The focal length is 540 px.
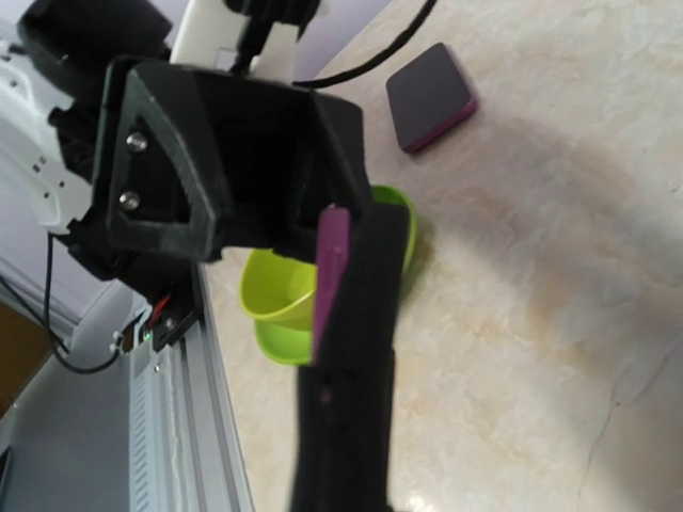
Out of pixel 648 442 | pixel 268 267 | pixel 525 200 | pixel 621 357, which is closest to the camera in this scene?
pixel 648 442

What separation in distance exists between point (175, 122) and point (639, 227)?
0.720ft

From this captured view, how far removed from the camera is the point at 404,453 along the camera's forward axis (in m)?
0.27

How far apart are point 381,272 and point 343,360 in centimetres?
3.0

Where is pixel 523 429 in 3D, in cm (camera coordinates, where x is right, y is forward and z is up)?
(8.4, 23.2, -7.8)

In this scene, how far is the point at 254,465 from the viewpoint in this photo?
342mm

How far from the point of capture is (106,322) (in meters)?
0.72

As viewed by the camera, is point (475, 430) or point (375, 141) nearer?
point (475, 430)

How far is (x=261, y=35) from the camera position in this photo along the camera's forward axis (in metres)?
0.20

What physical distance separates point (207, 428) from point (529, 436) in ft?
0.85

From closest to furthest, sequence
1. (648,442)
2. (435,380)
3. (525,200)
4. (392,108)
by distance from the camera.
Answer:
(648,442) < (435,380) < (525,200) < (392,108)

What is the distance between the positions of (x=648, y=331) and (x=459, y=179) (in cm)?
18.3

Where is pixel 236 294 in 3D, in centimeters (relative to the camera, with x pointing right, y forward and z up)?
(-9.3, 50.0, -3.6)

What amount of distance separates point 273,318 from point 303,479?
10.45 inches

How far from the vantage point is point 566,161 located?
1.012 ft

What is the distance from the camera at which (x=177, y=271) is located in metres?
0.58

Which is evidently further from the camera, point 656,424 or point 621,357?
point 621,357

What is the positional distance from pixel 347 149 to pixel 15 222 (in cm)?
72.3

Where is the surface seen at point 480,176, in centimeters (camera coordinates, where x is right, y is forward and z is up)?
(9.7, 35.7, 5.4)

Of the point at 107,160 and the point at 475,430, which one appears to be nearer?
the point at 107,160

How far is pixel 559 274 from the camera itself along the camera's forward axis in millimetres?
268

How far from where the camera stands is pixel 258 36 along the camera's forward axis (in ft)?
0.65

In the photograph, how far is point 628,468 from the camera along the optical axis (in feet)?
0.62
